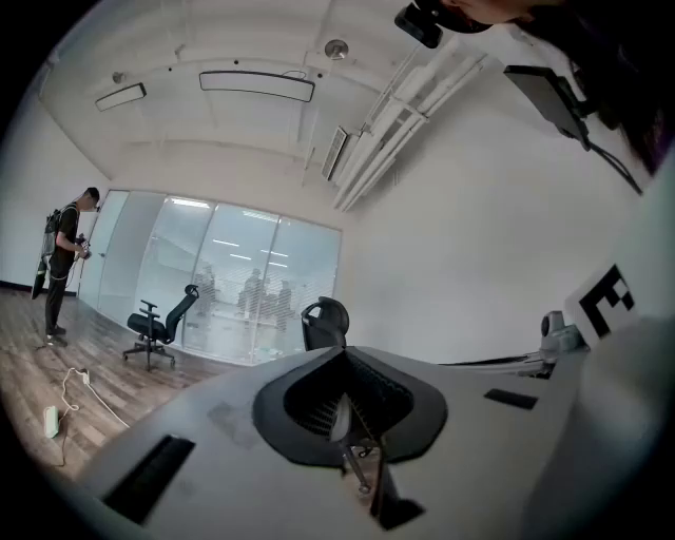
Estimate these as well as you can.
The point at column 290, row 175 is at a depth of 2.60 metres.
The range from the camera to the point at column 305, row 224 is 2.58 metres.
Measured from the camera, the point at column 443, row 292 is 1.05 metres away.
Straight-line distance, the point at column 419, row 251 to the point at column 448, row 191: 0.59 metres.
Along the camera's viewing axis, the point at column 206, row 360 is 1.75 metres out.
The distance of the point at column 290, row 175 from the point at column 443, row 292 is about 2.95 metres.
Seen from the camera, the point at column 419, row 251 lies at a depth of 1.37 metres.
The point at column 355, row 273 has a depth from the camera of 2.48 metres.
